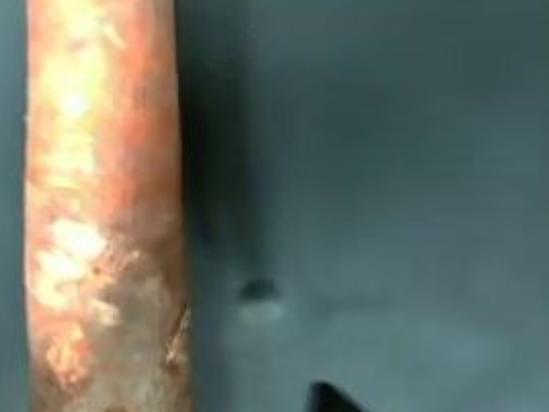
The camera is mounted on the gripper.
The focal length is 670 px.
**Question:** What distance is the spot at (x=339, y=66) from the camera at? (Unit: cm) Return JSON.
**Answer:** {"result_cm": 10.3}

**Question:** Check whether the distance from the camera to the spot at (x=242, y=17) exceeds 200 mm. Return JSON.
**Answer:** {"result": false}

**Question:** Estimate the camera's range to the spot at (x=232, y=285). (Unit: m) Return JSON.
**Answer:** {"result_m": 0.116}

